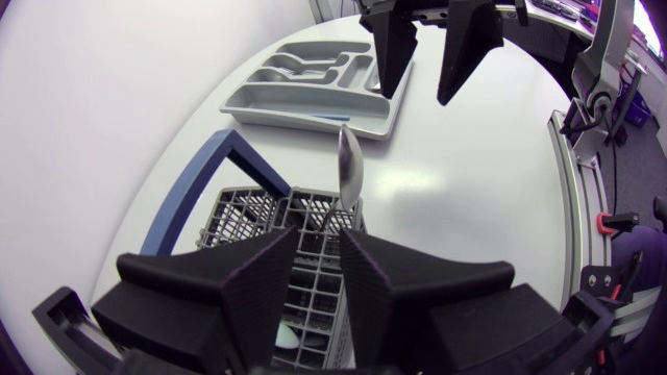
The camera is 28.4cm above the tabletop.
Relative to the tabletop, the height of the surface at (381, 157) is 0.0cm.
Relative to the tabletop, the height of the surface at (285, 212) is 11.8cm.
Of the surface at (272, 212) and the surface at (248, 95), the surface at (248, 95) is lower.
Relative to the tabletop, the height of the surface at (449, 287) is 23.7cm.
